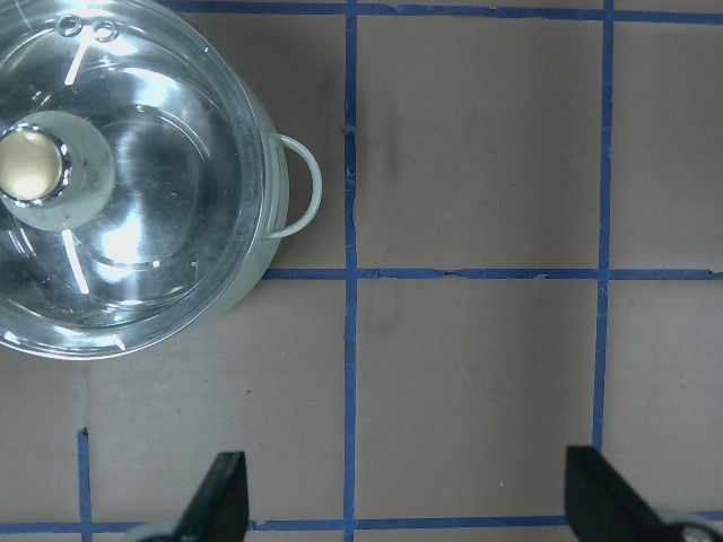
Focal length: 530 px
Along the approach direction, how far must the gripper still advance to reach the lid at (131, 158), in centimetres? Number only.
27.2
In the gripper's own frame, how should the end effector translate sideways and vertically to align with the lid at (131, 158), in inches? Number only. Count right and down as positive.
(-7.8, -4.6)
